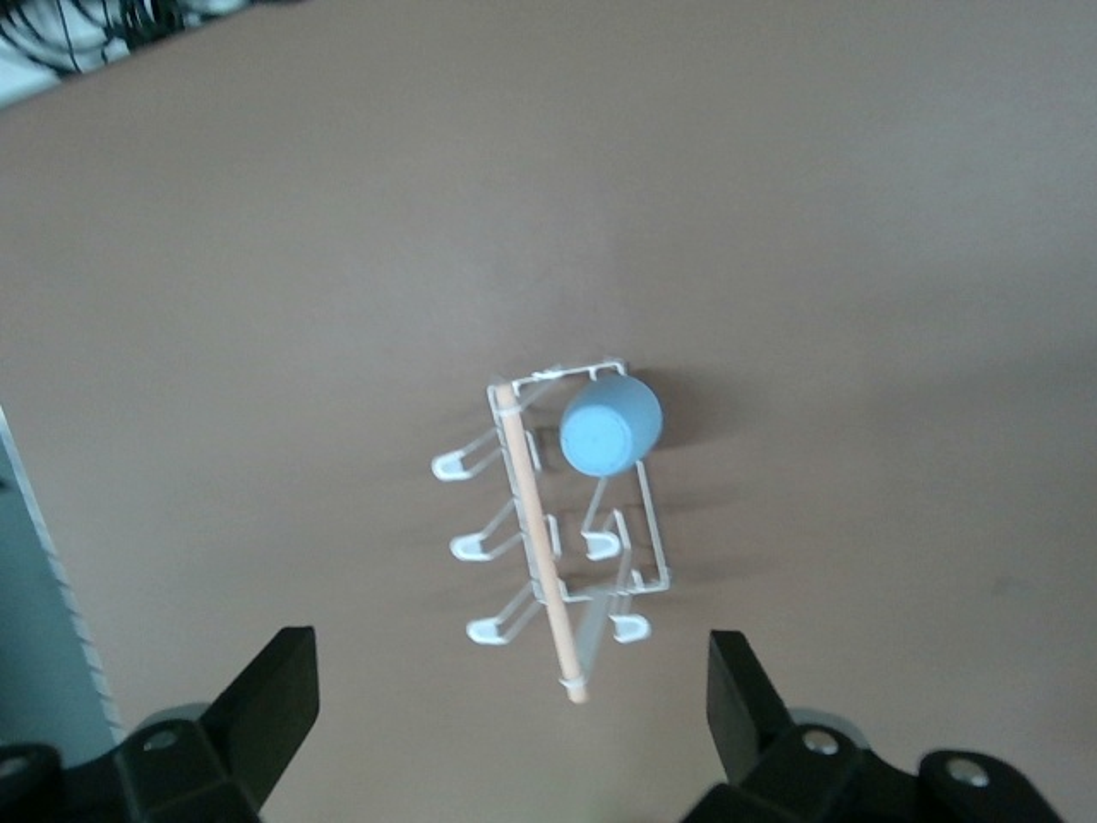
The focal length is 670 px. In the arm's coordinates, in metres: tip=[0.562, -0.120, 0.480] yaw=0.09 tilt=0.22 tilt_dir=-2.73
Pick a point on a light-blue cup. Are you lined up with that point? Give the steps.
Light-blue cup: pixel (611, 424)
Going straight down, the gripper lands at: (631, 435)
Offset right in the image ~ -0.015 m
Offset up in the image ~ 0.008 m
Image right, in the arm's axes = (cos(yaw), sin(yaw)) = (cos(0.09), sin(0.09)) = (0.996, 0.090)
Image up, in the arm's axes = (-sin(yaw), cos(yaw)) = (-0.090, 0.996)
Move = offset right * image right + offset up * image up = -0.015 * (0.996, 0.090) + 0.008 * (-0.090, 0.996) = (-0.016, 0.007) m
Target = tip + move = (0.562, -0.120) + (-0.016, 0.007) = (0.546, -0.113) m
Distance to move = sqrt((-0.016)**2 + 0.007**2) = 0.017 m
Lined up (within 0.02 m)? 0.017 < 0.02, so yes
